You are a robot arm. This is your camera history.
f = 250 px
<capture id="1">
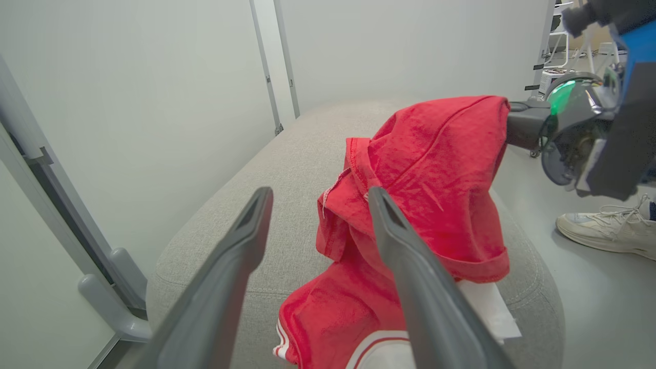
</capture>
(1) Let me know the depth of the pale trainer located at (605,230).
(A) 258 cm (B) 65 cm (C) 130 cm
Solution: (B)
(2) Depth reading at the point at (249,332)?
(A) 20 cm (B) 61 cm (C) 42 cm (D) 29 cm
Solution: (D)
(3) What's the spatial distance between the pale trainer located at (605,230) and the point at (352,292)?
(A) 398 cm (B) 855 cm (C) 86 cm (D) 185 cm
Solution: (C)
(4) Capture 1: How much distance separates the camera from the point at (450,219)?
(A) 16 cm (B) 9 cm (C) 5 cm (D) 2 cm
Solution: (A)
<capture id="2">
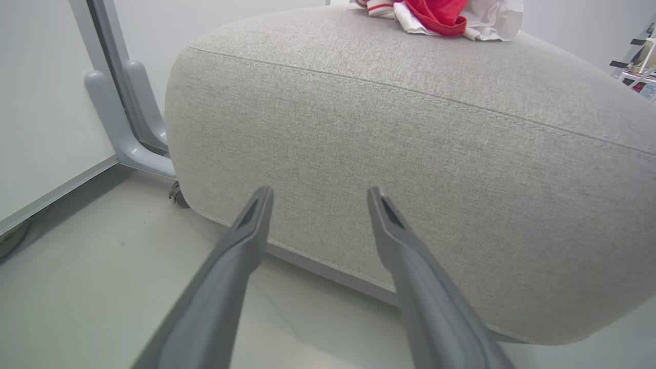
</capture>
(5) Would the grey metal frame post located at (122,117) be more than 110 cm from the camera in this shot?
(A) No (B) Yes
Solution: (A)
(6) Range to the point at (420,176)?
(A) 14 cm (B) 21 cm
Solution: (B)
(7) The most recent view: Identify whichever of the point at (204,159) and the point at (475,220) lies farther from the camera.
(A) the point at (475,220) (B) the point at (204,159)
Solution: (B)
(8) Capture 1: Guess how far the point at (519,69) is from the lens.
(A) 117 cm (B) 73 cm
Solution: (A)
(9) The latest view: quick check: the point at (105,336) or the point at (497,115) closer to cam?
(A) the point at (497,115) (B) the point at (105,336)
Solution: (A)
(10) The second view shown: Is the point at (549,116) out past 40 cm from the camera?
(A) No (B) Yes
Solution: (A)
